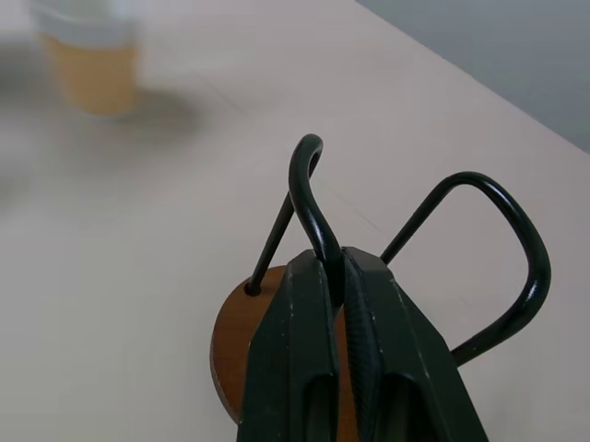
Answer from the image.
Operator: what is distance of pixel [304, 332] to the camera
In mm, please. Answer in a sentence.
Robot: The estimated depth of pixel [304, 332] from the camera is 65 mm.
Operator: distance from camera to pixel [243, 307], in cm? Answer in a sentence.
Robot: The z-distance from the camera to pixel [243, 307] is 19.1 cm.
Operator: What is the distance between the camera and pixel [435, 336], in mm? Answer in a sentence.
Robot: The distance from the camera to pixel [435, 336] is 67 mm.
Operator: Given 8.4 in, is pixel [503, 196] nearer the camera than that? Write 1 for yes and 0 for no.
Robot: 1
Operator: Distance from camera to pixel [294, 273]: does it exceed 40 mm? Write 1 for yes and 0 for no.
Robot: 1
